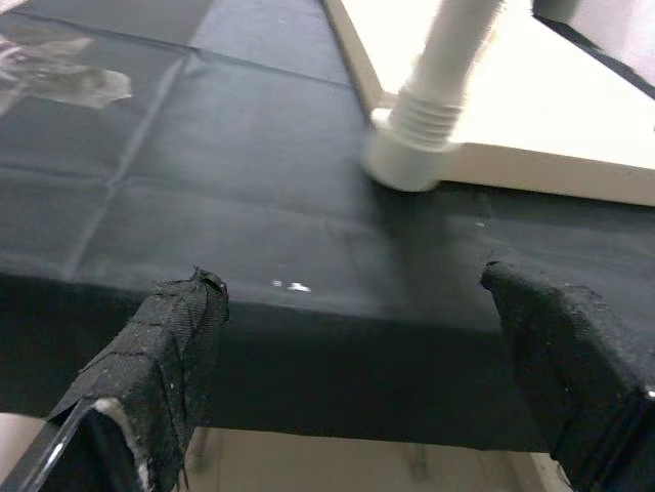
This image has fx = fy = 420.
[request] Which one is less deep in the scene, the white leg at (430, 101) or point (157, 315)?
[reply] point (157, 315)
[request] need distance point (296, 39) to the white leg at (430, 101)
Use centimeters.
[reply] about 28.0 centimeters
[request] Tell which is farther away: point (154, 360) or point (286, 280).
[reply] point (286, 280)
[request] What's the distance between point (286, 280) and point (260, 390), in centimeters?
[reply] about 5.3 centimeters
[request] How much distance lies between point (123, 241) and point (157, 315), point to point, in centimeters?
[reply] about 13.5 centimeters
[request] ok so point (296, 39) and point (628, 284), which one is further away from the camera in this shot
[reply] point (296, 39)
